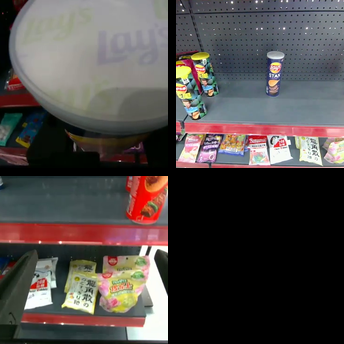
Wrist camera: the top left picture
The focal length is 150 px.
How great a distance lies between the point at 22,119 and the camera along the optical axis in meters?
0.94

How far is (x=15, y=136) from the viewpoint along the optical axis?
2.895 feet

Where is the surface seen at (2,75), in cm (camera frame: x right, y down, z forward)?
(-30.2, -3.0, 59.0)

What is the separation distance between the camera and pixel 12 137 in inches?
34.55

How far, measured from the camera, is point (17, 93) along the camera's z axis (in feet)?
1.57

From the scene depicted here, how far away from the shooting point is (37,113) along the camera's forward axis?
0.93 metres

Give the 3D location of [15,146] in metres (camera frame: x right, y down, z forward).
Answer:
(-0.367, 0.338, 0.842)

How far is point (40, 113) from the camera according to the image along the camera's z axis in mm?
925

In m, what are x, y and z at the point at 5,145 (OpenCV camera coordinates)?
(-0.418, 0.329, 0.842)

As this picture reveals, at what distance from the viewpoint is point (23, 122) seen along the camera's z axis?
0.93 meters

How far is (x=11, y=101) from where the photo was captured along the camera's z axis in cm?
48.5

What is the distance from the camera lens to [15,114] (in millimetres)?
965
